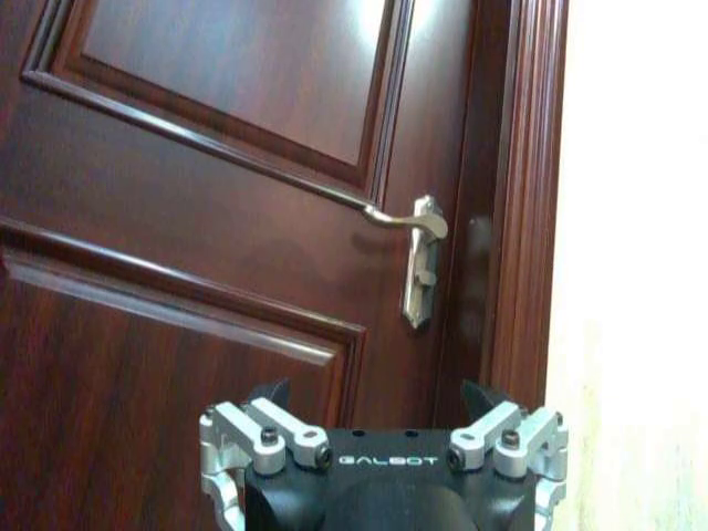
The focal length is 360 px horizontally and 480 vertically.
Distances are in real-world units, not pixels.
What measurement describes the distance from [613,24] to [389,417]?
0.57 m

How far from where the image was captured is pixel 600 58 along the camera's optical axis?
54.2 centimetres

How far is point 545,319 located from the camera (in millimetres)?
429

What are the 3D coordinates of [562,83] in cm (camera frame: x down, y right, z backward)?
(-19.1, 27.7, -48.3)

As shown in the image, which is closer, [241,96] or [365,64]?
[241,96]

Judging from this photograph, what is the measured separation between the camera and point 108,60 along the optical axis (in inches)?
17.22

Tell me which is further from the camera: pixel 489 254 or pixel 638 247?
pixel 638 247

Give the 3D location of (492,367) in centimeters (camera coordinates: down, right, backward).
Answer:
(8.5, 15.7, -42.0)

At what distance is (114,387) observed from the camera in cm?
39.8

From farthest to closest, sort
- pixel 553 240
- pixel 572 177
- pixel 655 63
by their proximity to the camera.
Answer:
pixel 655 63 → pixel 572 177 → pixel 553 240

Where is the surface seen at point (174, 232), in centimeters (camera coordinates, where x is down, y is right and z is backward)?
(-3.4, -22.3, -43.3)

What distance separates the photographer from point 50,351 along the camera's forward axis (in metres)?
0.39

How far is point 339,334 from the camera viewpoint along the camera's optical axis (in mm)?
476

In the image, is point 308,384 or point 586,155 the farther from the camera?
point 586,155

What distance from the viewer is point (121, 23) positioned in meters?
0.45

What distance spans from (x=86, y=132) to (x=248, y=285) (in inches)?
9.05

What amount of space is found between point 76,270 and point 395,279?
1.261 feet

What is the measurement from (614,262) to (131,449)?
636 millimetres

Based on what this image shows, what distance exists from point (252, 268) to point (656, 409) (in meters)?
0.55

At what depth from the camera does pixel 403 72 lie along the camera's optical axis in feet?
1.83

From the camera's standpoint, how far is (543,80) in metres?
0.48

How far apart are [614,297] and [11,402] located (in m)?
0.72

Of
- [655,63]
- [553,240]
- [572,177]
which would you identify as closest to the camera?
[553,240]
